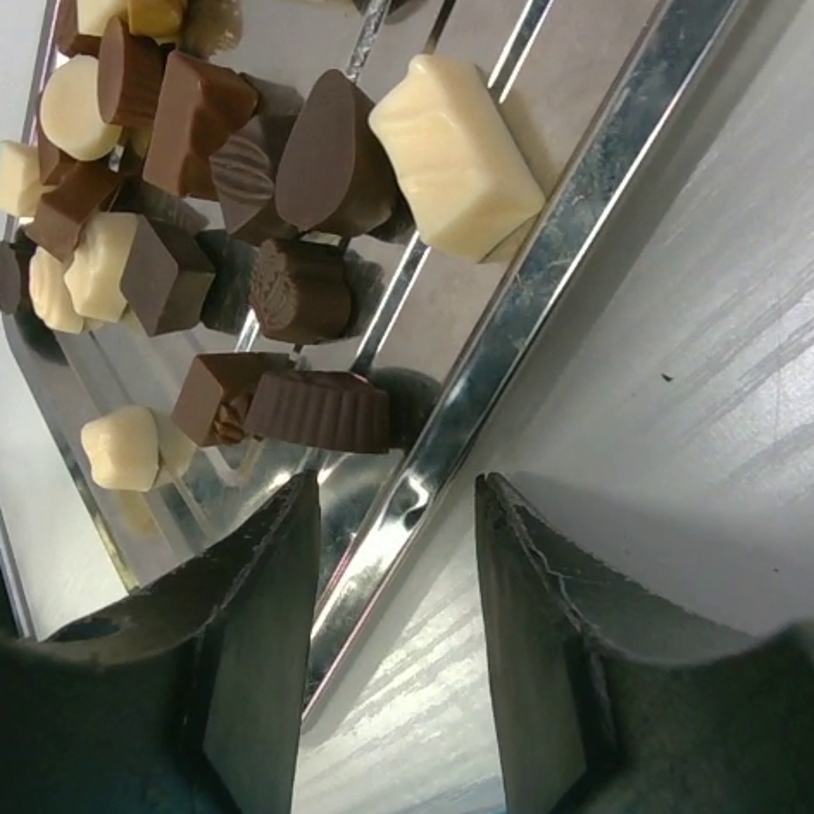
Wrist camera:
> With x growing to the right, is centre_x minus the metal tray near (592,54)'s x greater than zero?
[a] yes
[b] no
[b] no
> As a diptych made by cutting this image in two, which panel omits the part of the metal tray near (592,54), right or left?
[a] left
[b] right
[a] left
